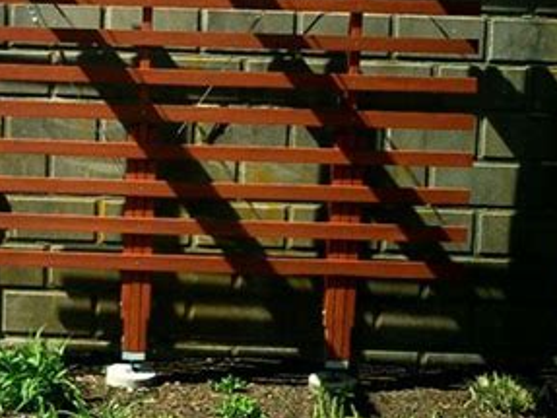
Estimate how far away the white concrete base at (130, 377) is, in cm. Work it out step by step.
Edge pixels: (104, 373), (155, 381)
Physical size: about 24.9 cm
Size in the image = sqrt((155 - 104)^2 + (381 - 373)^2) = 52 px
Focal length: about 1000 px
Distance from the camera = focal length * physical size / size in the image = 1000 * 24.9 / 52 = 478.8 cm
